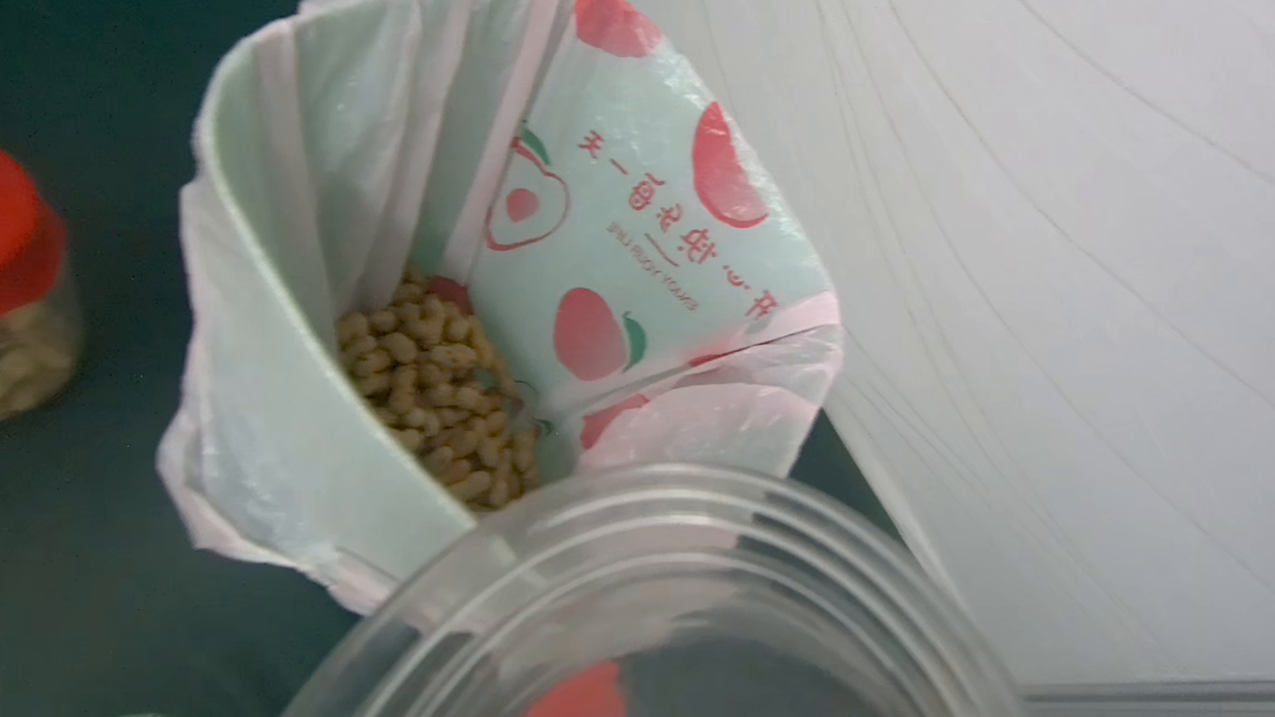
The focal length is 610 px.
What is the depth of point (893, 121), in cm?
55.3
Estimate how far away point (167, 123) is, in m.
0.393
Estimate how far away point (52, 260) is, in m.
0.241
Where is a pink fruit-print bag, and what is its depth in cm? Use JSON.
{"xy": [474, 123], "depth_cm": 28.8}
